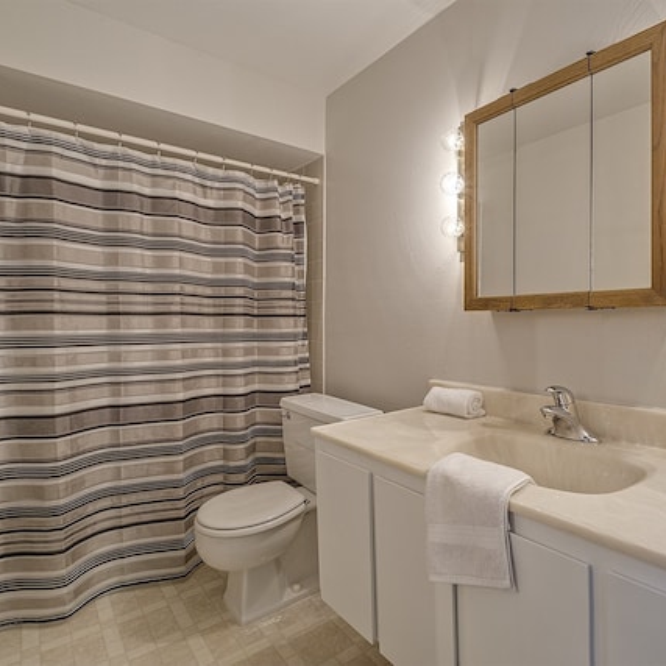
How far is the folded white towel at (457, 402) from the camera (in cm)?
143.4
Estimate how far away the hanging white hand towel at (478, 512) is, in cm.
86.3
